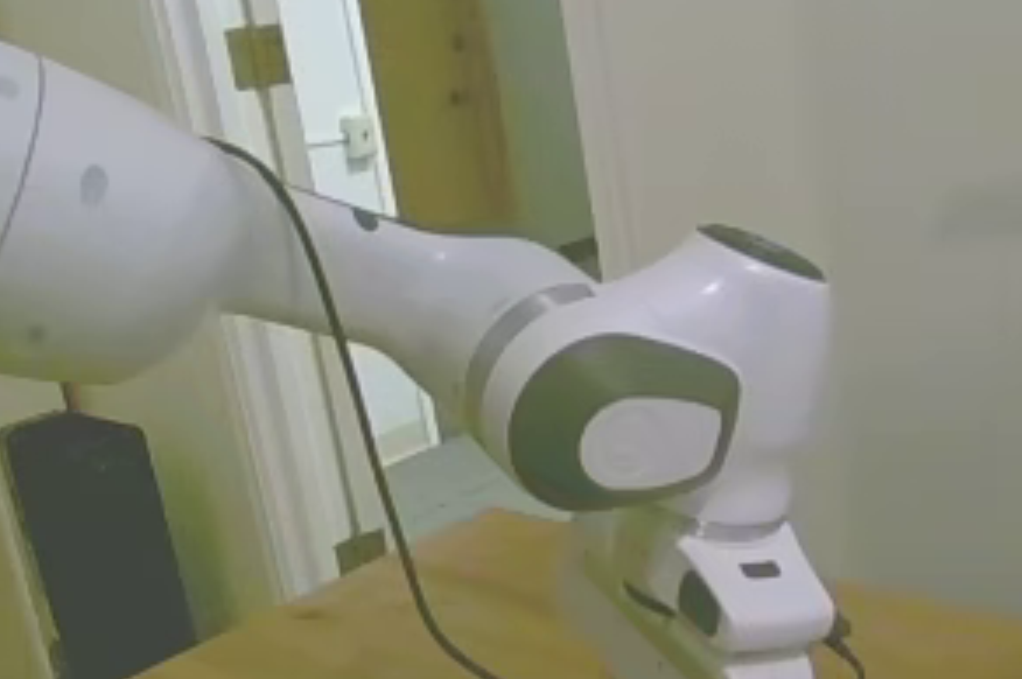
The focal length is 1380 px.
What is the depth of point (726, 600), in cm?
64.1
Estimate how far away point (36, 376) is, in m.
0.47
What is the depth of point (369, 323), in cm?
64.9
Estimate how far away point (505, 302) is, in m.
0.63
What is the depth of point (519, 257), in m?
0.66
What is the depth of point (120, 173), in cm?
45.1
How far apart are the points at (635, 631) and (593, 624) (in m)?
0.04
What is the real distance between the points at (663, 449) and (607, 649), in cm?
18.9
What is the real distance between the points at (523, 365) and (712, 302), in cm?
9.2
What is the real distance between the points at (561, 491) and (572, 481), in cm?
0.9
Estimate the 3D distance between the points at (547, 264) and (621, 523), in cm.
13.5
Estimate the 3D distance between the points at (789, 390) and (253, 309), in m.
0.24
